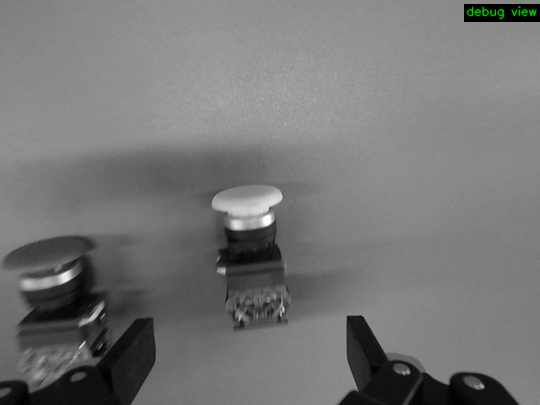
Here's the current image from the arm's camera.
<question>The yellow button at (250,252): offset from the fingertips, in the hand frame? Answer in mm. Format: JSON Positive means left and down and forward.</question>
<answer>{"left_mm": 2, "down_mm": -28, "forward_mm": 28}</answer>
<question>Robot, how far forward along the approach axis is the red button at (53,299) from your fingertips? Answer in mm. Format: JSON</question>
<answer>{"result_mm": 15}</answer>
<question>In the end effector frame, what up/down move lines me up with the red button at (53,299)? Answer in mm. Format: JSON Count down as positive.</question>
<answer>{"down_mm": -6}</answer>
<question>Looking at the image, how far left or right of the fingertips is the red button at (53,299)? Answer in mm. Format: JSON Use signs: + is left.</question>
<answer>{"left_mm": 109}</answer>
